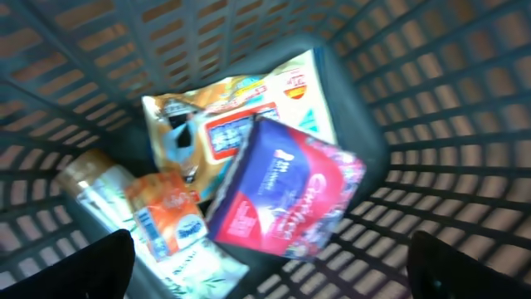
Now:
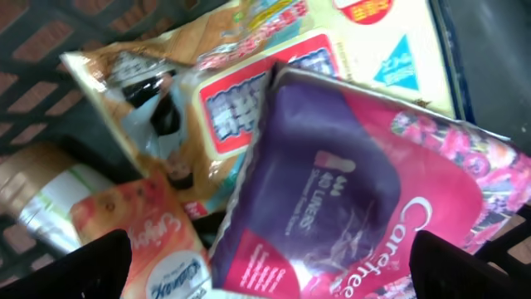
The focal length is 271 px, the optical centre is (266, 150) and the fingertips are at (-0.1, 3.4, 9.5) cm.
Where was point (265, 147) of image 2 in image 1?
[251, 149]
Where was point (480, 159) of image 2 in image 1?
[340, 158]
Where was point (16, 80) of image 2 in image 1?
[114, 107]
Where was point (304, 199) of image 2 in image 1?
[268, 173]
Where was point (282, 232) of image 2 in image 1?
[256, 193]
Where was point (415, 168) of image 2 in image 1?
[315, 160]
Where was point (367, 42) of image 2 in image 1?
[295, 108]
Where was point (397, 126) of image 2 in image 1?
[307, 141]
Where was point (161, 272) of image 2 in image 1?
[183, 223]
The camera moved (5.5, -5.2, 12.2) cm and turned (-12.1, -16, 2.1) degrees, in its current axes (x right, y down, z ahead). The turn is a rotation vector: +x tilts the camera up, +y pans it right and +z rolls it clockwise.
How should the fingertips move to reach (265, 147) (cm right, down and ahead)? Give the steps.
Same point in image 1: (251, 149)
Lens distortion: small
With the camera's turn undone = (251, 149) rotated by (12.1, 16, -2.1) degrees = (327, 89)
Disparity in x = 327 − 265 = 62 px
Pixels from centre = 327 − 266 = 61 px
Depth = (focal length × move right − pixels from centre × move ahead) / disparity = (271 × 5.5 − 61 × 12.2) / 62 = (1490.5 − 744.2) / 62 = 746.3 / 62 = 12.0 cm
Right of the camera = (x − centre x) × depth / focal length = (265 − 266) × 12.0 / 271 = 0.0 cm
Down from the camera = (y − centre y) × depth / focal length = (147 − 150) × 12.0 / 271 = -0.1 cm
From the fingertips = (right, down, depth) − fingertips = (0.0, -0.1, 12.0) − (-0.1, 3.4, 9.5) = (0.1, -3.5, 2.5) cm
Between the fingers? no
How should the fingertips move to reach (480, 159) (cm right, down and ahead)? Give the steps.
Same point in image 1: (340, 158)
Lens distortion: small
With the camera's turn undone = (340, 158) rotated by (12.1, 16, -2.1) degrees = (432, 92)
Disparity in y = 92 − 159 = -67 px
Pixels from centre = 92 − 150 = -58 px
Depth = (focal length × move down − pixels from centre × move ahead) / disparity = (271 × (-5.2) − (-58) × 12.2) / (-67) = (-1409.2 − (-707.6)) / (-67) = -701.6 / (-67) = 10.5 cm
Right of the camera = (x − centre x) × depth / focal length = (480 − 266) × 10.5 / 271 = 8.3 cm
Down from the camera = (y − centre y) × depth / focal length = (159 − 150) × 10.5 / 271 = 0.3 cm
From the fingertips = (right, down, depth) − fingertips = (8.3, 0.3, 10.5) − (-0.1, 3.4, 9.5) = (8.4, -3.1, 1.0) cm
Between the fingers? no
